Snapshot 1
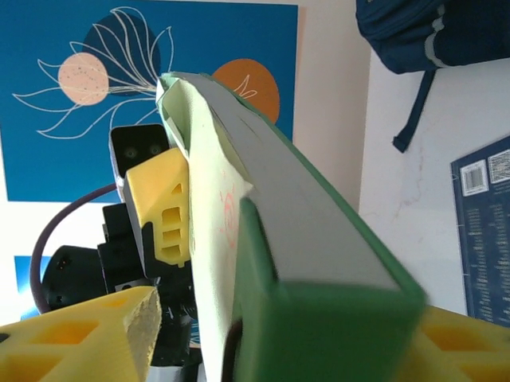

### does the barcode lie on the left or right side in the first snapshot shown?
right

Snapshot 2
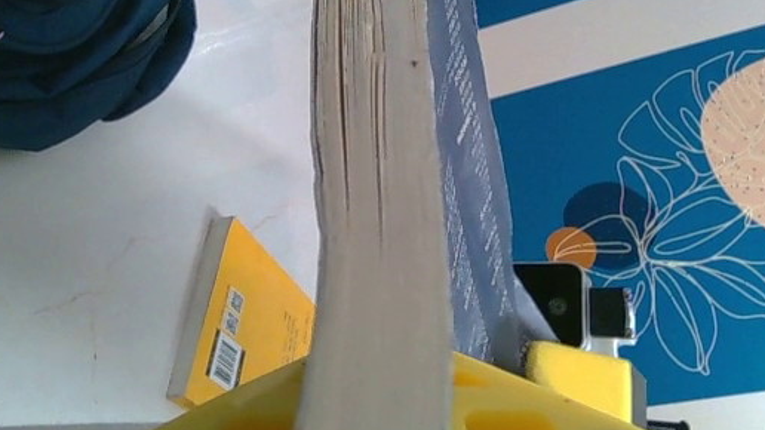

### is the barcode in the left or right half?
left

